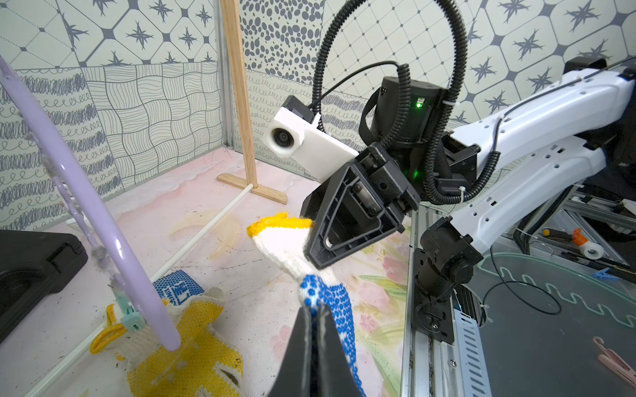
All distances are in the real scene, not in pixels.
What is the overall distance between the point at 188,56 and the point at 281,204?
0.490 m

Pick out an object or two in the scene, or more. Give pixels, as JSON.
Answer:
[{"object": "small green peg", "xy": [132, 321]}]

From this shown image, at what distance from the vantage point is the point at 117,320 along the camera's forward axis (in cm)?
30.9

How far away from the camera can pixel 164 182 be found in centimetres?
62.0

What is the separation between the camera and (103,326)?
32.7cm

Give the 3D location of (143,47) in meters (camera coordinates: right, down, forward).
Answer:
(-0.410, -0.330, 0.538)

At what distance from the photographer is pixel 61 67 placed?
0.422m

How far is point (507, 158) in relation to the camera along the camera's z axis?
10.87 inches

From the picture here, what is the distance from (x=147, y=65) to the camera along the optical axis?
558 mm

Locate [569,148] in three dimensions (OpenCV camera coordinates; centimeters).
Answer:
(35.4, -5.8, 30.8)

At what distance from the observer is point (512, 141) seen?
270 millimetres

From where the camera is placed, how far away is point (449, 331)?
0.392 m

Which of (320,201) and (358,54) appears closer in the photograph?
(320,201)

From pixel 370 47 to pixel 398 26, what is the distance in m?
0.075

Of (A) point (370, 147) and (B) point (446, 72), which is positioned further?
(B) point (446, 72)

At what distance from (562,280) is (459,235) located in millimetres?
397

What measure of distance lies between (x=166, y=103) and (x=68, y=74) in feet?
0.685

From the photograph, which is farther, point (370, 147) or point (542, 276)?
point (542, 276)
